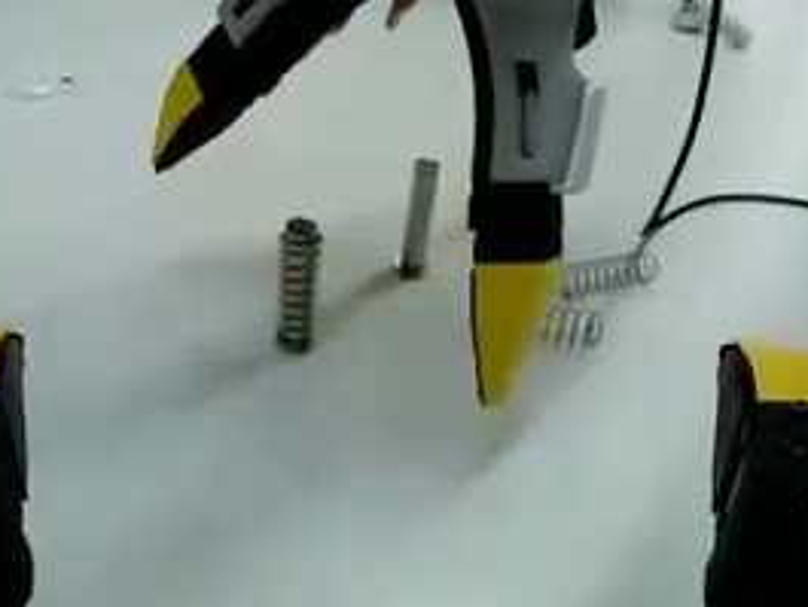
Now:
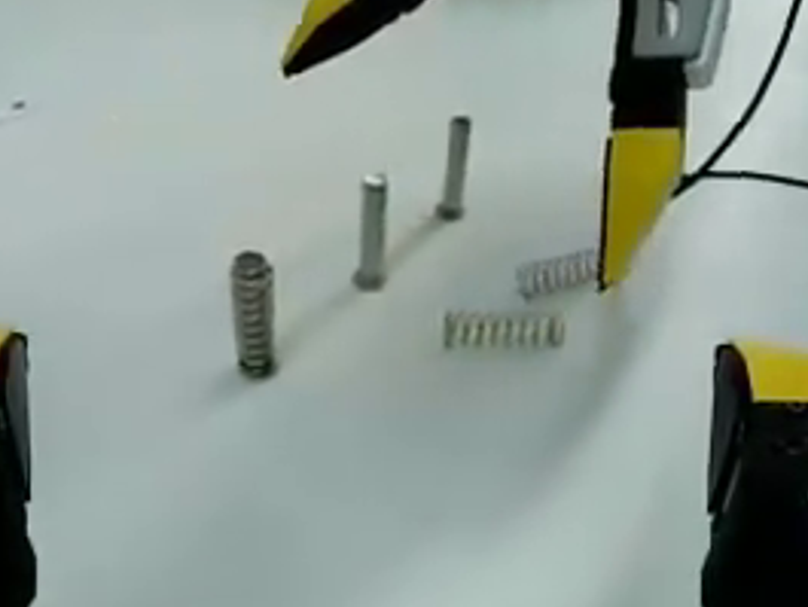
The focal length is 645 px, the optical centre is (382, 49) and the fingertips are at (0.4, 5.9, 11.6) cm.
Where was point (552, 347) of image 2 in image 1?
[587, 345]
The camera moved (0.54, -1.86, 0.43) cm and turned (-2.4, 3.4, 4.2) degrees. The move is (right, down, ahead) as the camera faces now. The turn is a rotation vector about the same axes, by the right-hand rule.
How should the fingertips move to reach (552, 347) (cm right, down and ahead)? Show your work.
In image 1: (587, 345)
Lens distortion: significant, but it mostly cancels in the depth
With the camera's turn undone = (587, 345) rotated by (2.4, -3.4, -4.2) degrees = (562, 294)
Shift in y = 294 - 347 = -53 px
Pixels from centre = 294 - 49 = 245 px
Depth = (focal length * move down - pixels from centre * move ahead) / shift = (645 * (-1.86) - 245 * 0.43) / (-53) = (-1199.7 - 105.35) / (-53) = -1305.05 / (-53) = 24.6 cm
Right of the camera: about 7.2 cm
Down from the camera: about 12.7 cm
From the fingertips = (right, down, depth) - fingertips = (7.2, 12.7, 24.6) - (0.4, 5.9, 11.6) = (6.8, 6.8, 13.0) cm
Is that point where the fingertips would close? no
